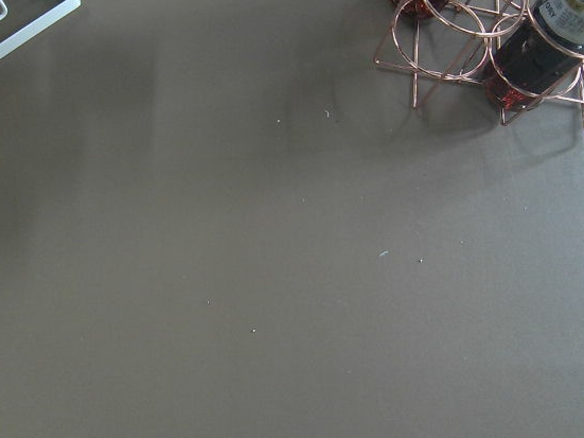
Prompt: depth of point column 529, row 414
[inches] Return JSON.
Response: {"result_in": 15.9}

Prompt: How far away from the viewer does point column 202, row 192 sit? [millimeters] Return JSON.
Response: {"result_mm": 413}

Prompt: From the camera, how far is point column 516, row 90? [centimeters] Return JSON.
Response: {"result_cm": 42.9}

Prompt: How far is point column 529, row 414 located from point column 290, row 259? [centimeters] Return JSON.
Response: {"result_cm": 23.1}

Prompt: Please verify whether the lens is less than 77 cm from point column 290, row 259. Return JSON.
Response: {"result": true}

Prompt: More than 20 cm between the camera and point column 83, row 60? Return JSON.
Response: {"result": true}

